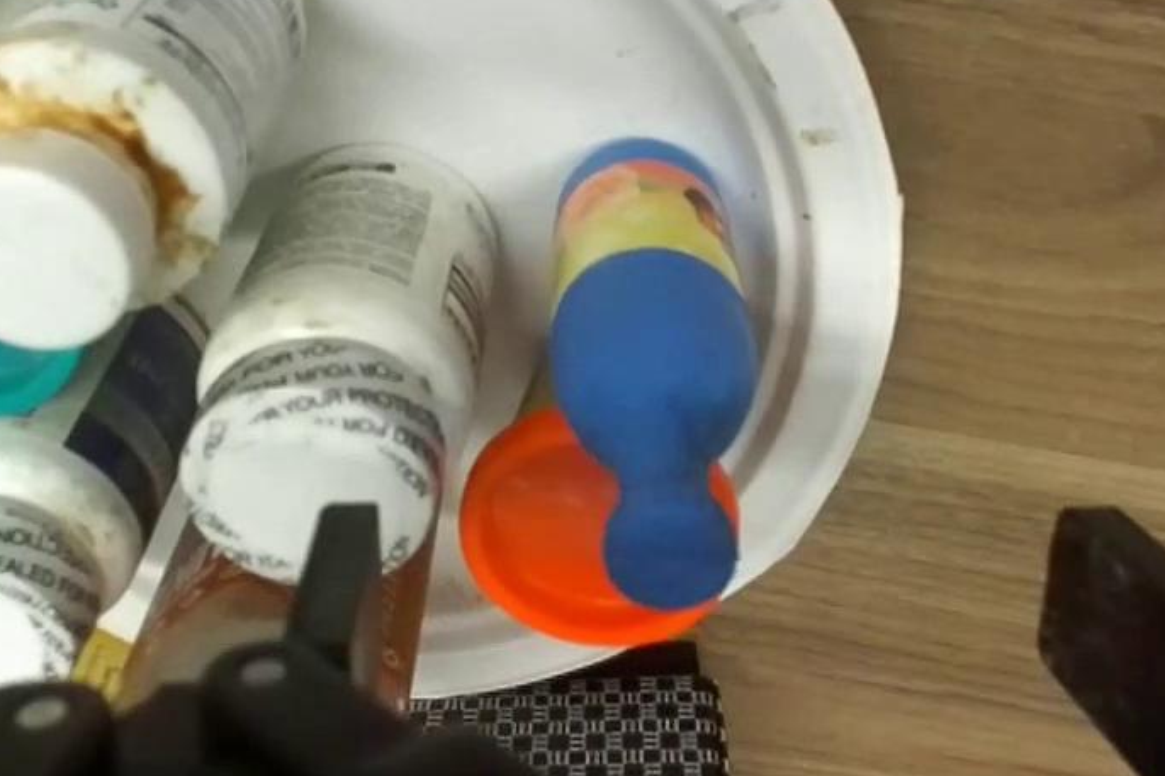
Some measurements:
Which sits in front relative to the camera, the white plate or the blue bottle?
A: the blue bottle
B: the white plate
A
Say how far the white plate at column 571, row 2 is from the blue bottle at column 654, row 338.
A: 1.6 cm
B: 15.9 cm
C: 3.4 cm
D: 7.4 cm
D
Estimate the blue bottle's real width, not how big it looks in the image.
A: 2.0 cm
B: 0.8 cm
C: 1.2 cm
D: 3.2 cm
D
